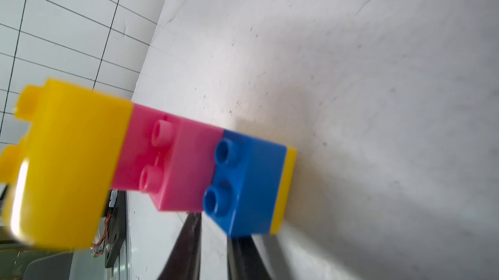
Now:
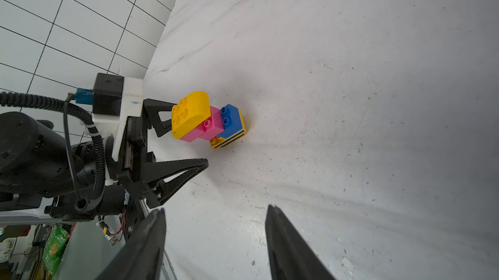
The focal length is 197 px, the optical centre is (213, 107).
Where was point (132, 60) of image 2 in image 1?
[139, 13]
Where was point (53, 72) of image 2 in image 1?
[42, 34]
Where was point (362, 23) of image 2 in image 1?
out of view
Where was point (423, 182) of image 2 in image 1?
out of view
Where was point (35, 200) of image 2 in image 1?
moved
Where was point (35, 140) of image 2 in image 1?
moved
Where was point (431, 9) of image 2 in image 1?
out of view
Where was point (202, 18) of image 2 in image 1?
out of view
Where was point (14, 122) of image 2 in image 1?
moved
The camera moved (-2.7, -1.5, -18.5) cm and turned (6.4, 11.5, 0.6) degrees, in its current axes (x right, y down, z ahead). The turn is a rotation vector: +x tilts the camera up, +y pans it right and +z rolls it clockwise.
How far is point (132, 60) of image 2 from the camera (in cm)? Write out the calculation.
In image 1: (139, 13)
Lens distortion: small, but non-square pixels can throw off triangulation
Depth by eye ≈ 68.7 cm
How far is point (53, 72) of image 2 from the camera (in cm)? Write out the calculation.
In image 1: (42, 34)
Lens distortion: small
With the camera's turn undone = (42, 34) rotated by (-6.4, -11.5, -0.6) degrees = (-35, 47)
Parallax in x = -35 - 53 = -88 px
Pixels from centre = -35 - 213 = -248 px
Depth = (focal length · move right - pixels from centre · move ahead) / parallax = (197 · (-2.7) - (-248) · (-18.5)) / (-88) = (-531.9 - 4588) / (-88) = -5119.9 / (-88) = 58.2 cm
